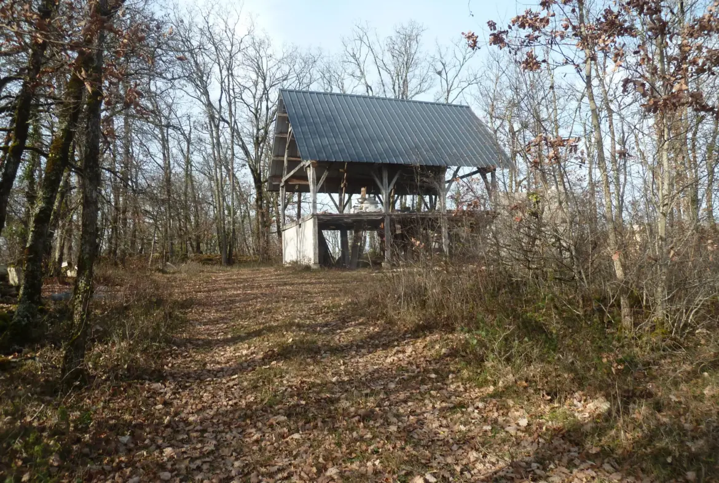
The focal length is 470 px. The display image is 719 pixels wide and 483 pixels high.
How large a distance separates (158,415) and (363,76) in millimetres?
34526

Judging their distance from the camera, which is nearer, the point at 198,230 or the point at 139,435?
the point at 139,435

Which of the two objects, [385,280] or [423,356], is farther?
[385,280]

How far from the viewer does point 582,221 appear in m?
6.62

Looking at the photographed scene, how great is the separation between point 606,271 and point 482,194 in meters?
2.58

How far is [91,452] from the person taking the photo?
164 inches

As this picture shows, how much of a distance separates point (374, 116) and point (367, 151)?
3166 millimetres

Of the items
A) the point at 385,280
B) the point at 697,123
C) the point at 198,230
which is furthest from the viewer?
the point at 198,230

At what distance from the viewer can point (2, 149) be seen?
6.57 m

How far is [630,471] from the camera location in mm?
3795

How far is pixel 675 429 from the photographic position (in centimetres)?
405

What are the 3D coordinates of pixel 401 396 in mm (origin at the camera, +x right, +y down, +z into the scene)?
(499, 1836, 5543)

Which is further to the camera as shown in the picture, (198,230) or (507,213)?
(198,230)

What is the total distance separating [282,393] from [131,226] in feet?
46.1

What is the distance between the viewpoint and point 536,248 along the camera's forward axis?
7.21m

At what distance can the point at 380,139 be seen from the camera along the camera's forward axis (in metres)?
17.8

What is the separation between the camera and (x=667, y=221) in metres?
5.96

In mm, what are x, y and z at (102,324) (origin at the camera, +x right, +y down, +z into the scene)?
(-3990, 1287, 7254)

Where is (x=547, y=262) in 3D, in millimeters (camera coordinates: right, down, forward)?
(2880, 320, 7172)

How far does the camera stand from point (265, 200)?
30938 millimetres

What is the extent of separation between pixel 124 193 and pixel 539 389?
807cm

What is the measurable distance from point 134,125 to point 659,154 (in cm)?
862

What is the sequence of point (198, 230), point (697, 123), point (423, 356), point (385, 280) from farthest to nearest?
point (198, 230) > point (385, 280) > point (423, 356) > point (697, 123)
